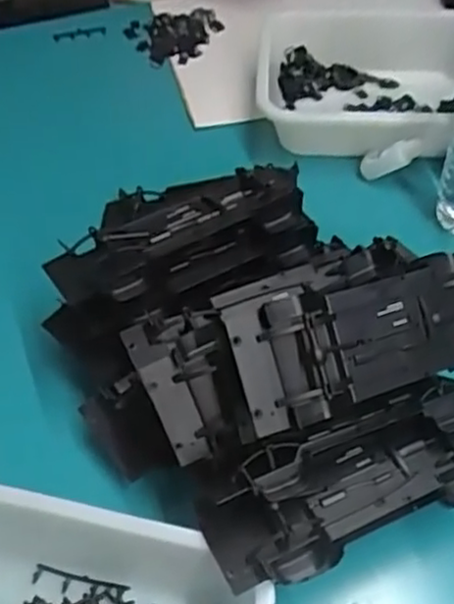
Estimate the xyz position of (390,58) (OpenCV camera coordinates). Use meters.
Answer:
(0.188, -0.277, 0.841)

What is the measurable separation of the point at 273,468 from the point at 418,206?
0.384 m

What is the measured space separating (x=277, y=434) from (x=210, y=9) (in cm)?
66.0

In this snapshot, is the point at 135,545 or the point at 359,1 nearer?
the point at 135,545

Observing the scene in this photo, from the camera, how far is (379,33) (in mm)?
823

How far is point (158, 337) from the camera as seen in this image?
489mm

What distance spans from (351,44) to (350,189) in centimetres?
19.5

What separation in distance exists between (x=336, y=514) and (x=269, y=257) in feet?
0.716

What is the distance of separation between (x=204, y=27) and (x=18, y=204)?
0.426m

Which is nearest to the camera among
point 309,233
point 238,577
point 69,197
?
point 238,577

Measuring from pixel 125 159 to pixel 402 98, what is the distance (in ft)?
1.460

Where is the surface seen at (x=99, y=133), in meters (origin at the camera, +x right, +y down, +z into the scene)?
(-0.178, -0.234, 1.051)

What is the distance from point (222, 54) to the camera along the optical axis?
899 mm

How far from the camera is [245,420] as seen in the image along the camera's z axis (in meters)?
0.443

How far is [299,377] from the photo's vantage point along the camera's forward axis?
0.436 meters

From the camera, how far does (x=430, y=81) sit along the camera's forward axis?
816 mm

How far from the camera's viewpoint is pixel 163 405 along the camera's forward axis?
1.466 feet

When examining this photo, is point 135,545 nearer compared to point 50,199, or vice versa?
point 135,545

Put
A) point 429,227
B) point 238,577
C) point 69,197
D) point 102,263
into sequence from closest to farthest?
point 238,577, point 102,263, point 429,227, point 69,197

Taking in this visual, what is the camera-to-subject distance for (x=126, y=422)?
525 millimetres

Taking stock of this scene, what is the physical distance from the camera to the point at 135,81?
94.8cm

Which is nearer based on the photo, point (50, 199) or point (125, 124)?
point (125, 124)

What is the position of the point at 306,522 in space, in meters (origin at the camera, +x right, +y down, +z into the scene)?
(0.049, 0.135, 0.425)
